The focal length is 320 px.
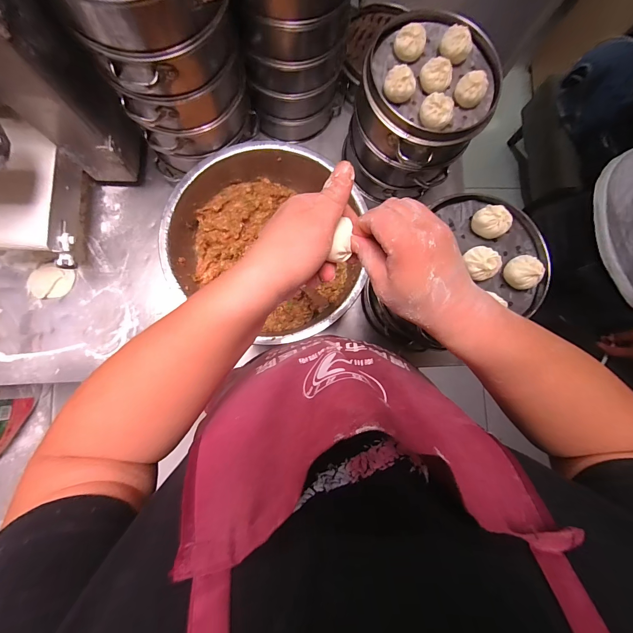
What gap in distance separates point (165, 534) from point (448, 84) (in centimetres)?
57.8

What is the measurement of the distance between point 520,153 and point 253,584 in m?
2.132

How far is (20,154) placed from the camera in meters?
0.512

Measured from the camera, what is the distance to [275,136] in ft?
2.195

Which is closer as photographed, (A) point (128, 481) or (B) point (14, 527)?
(B) point (14, 527)

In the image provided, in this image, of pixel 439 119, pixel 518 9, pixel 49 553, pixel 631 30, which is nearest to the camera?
pixel 49 553

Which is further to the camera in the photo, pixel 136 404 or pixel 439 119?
pixel 439 119

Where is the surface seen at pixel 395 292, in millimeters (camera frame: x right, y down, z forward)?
(64, -20, 255)

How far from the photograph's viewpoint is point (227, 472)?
0.206 meters

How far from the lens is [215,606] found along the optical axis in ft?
0.464

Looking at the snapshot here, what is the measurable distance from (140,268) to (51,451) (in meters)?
0.469

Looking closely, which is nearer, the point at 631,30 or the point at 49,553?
the point at 49,553

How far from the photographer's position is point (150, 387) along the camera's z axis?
24.4 centimetres

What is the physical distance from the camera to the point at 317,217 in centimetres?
24.2

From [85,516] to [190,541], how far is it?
0.086 metres

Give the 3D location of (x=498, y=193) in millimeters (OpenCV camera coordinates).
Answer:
(995, -672, 1724)

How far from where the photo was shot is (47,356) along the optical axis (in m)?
0.599

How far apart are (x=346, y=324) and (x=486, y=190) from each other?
1.598m

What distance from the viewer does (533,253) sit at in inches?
16.93

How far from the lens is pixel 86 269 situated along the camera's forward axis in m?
0.618

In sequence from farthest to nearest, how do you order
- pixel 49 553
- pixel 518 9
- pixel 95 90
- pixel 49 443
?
pixel 518 9 > pixel 95 90 > pixel 49 443 > pixel 49 553

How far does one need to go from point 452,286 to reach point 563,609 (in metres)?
0.191

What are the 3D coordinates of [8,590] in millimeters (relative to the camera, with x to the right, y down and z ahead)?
(-160, 142, 164)
